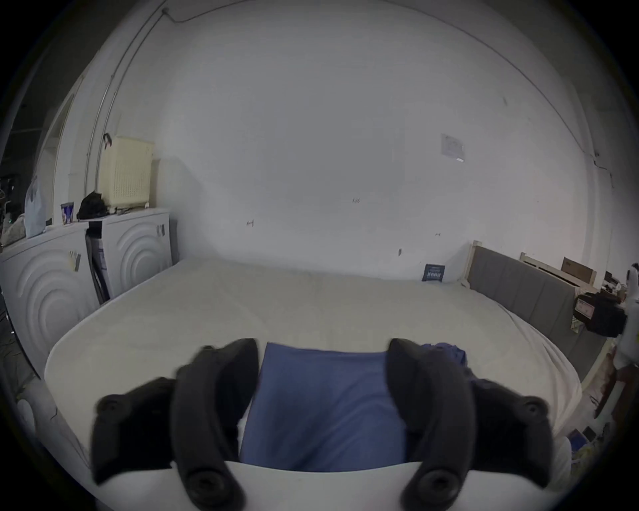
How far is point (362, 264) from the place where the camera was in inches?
47.25

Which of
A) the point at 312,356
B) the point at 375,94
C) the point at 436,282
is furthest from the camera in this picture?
the point at 436,282

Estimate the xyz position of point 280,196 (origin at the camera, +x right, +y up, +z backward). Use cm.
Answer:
(-23.9, 36.7, -110.3)

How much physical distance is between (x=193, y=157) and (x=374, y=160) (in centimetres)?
123.2

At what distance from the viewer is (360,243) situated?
116.7 cm

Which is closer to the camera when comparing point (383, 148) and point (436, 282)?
point (383, 148)

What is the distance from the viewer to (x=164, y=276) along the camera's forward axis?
0.771 m

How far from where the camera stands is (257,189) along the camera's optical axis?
1096 millimetres

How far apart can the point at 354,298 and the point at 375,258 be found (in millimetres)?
435

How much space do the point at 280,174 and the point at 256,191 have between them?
18.4cm

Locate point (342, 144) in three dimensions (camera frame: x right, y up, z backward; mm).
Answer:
(137, 673, -1015)

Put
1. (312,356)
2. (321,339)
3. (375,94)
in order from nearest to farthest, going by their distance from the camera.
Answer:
(312,356)
(321,339)
(375,94)

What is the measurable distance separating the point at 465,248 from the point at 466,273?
195mm

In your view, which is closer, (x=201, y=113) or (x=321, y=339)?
(x=321, y=339)

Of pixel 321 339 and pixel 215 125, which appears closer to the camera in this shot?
pixel 321 339

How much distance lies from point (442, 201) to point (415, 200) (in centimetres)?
21.4

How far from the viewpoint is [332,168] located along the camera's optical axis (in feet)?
3.464

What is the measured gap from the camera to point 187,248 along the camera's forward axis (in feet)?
3.942

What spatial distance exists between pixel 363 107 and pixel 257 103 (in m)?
0.687

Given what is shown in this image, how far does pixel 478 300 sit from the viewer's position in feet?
2.775

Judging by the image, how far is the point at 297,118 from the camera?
973 millimetres

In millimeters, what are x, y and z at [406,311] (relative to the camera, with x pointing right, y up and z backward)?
(384, -245, -769)

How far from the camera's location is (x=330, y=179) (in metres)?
1.073
